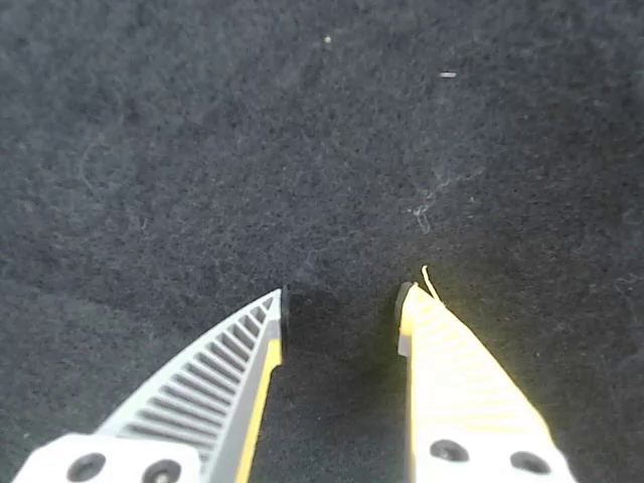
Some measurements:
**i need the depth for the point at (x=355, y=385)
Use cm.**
Somewhere near 14.7 cm.

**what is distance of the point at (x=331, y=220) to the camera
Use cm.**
Depth: 12.9 cm.

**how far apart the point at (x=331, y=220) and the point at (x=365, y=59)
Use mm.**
43 mm

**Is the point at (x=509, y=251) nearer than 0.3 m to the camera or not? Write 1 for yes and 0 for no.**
1

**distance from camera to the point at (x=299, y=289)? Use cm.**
13.7 cm or so.

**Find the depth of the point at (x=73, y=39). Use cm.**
11.5 cm, roughly.

